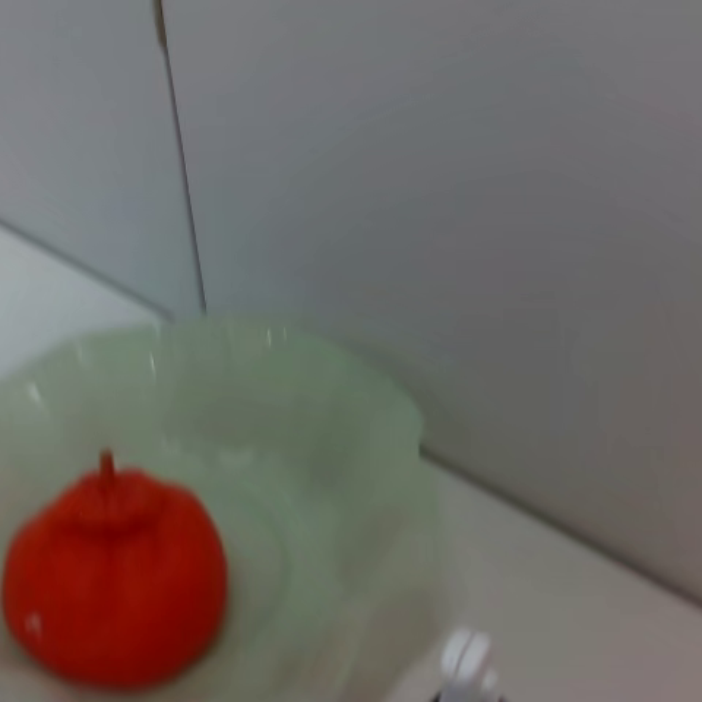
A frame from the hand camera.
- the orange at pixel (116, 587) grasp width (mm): 82
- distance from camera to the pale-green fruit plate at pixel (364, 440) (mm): 398
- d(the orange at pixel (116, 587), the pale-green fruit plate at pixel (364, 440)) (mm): 129
